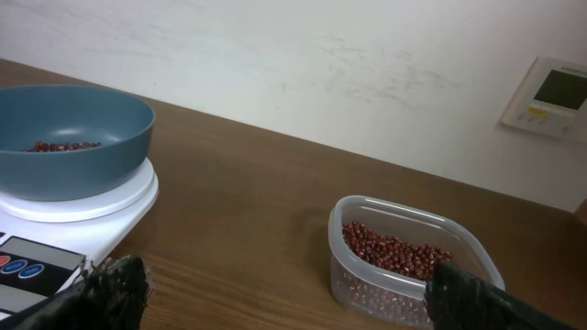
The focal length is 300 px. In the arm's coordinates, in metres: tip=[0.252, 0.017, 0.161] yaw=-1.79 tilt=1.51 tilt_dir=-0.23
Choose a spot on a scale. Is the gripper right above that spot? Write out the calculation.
Scale: at (92, 198)
Spot straight below the gripper: below the image
Offset right in the image ≈ -0.172 m
Offset up in the image ≈ 0.170 m
Image right, in the arm's axes = (cos(yaw), sin(yaw)) = (cos(-1.79), sin(-1.79)) = (-0.217, -0.976)
Image up, in the arm's axes = (-sin(yaw), cos(yaw)) = (0.976, -0.217)
Move = offset right × image right + offset up × image up = -0.172 × (-0.217, -0.976) + 0.170 × (0.976, -0.217) = (0.203, 0.131) m
Goal = tip + move = (0.252, 0.017) + (0.203, 0.131) = (0.455, 0.148) m
Distance to move = √(0.203² + 0.131²) = 0.242 m
Lined up (within 0.02 m)? 0.242 ≥ 0.02, so no
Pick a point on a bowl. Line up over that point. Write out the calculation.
Bowl: at (74, 137)
Spot straight below the gripper: below the image
Offset right in the image ≈ -0.246 m
Offset up in the image ≈ 0.263 m
Image right, in the arm's axes = (cos(yaw), sin(yaw)) = (cos(-1.79), sin(-1.79)) = (-0.217, -0.976)
Image up, in the arm's axes = (-sin(yaw), cos(yaw)) = (0.976, -0.217)
Move = offset right × image right + offset up × image up = -0.246 × (-0.217, -0.976) + 0.263 × (0.976, -0.217) = (0.310, 0.183) m
Goal = tip + move = (0.252, 0.017) + (0.310, 0.183) = (0.562, 0.200) m
Distance to move = √(0.310² + 0.183²) = 0.360 m
Lined up before moving (within 0.02 m)? 0.360 ≥ 0.02, so no
